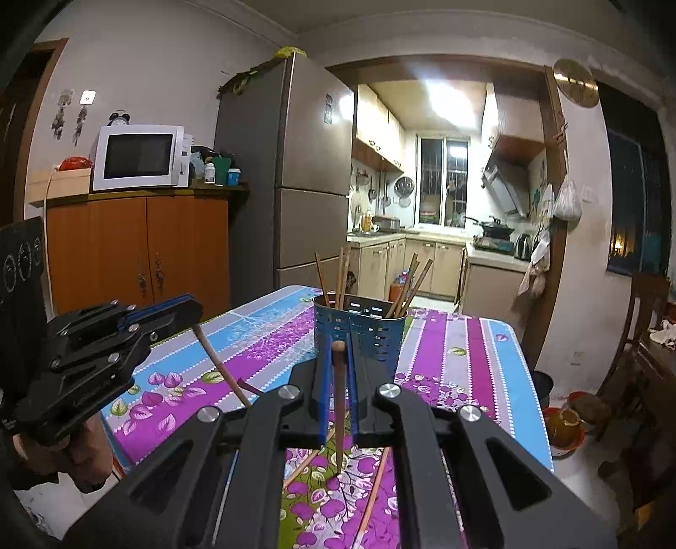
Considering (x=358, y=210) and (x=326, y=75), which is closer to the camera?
(x=326, y=75)

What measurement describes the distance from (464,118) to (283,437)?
11.256 feet

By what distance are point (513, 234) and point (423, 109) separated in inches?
67.88

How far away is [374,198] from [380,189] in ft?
0.82

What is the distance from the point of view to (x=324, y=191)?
124.1 cm

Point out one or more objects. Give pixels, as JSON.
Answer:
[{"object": "blue perforated holder", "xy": [363, 332]}, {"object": "brown chopstick", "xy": [339, 414]}]

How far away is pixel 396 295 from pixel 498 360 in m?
2.31

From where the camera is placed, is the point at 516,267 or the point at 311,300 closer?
the point at 311,300

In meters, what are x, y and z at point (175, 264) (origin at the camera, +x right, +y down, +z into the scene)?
(-0.644, -0.057, 0.878)

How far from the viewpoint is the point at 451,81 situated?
65.02 inches

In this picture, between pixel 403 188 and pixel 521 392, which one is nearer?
pixel 521 392

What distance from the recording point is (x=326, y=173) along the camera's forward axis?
1.23m

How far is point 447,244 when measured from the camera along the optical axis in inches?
115.59

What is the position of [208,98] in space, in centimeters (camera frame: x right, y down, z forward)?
(-76.1, -105.7, 109.6)

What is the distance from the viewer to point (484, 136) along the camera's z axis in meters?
2.14

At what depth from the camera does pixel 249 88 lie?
1.02 m

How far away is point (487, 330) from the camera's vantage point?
2.026 ft

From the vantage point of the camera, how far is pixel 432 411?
0.07 meters
